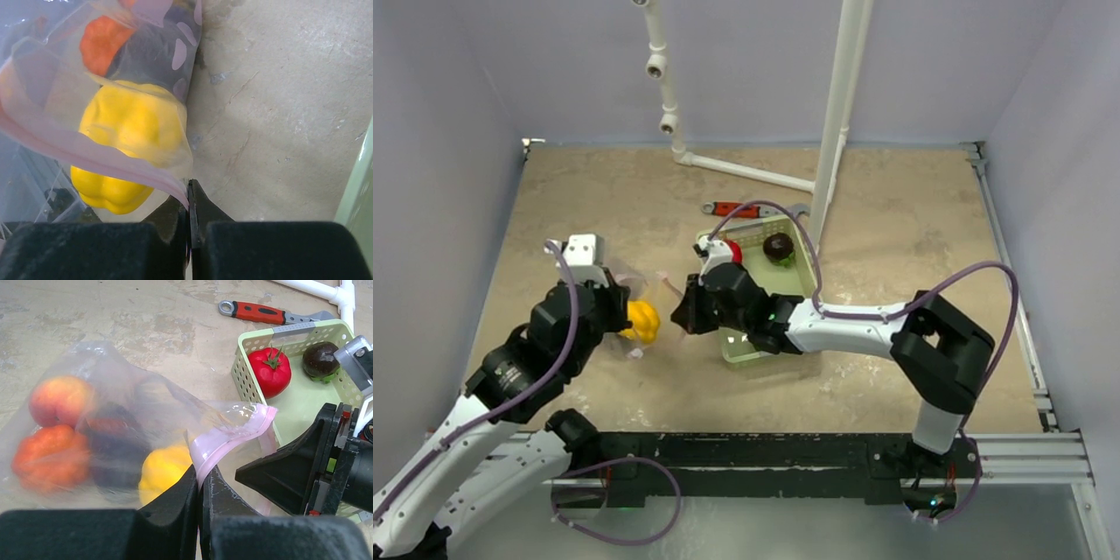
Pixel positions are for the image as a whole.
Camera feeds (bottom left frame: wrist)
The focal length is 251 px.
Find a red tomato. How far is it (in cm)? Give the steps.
Position in the image: (270, 371)
Endpoints: (263, 348), (282, 391)
Apparent size = √((282 − 263)² + (391 − 348)²) = 47 px
True size ≈ 7.6 cm
Depth = focal length × true size ÷ apparent size = 251 × 7.6 ÷ 47 = 40.6 cm
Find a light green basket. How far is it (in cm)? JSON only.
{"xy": [305, 405], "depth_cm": 45.0}
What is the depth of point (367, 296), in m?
0.592
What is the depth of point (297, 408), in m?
0.444
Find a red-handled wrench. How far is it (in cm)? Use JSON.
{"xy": [258, 314], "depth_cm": 48.1}
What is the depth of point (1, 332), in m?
0.380
